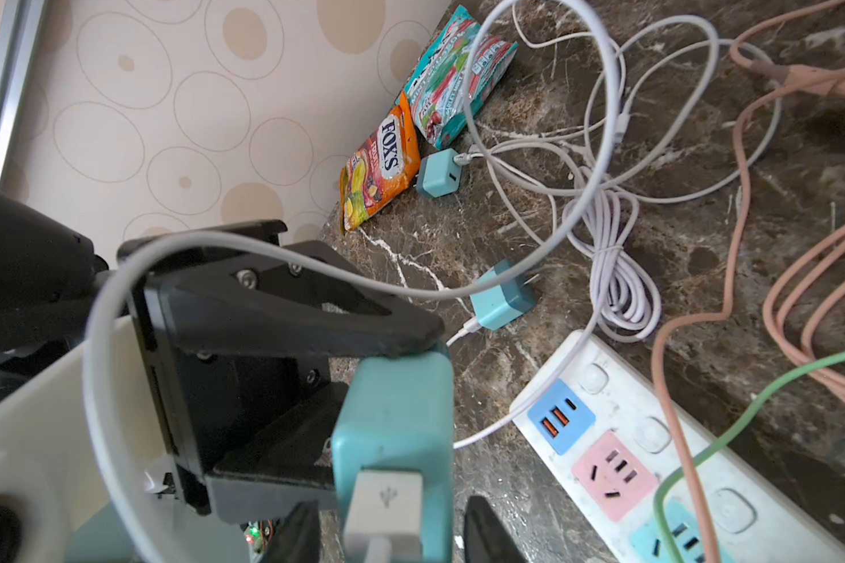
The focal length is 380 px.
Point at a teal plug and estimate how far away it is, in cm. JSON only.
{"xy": [393, 432], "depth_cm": 7.7}
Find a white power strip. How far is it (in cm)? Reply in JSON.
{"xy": [793, 561], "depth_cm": 16.2}
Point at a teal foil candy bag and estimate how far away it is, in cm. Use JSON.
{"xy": [434, 82], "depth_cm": 46.7}
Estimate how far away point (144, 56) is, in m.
0.51
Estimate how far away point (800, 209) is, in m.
0.21
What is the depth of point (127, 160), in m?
0.56
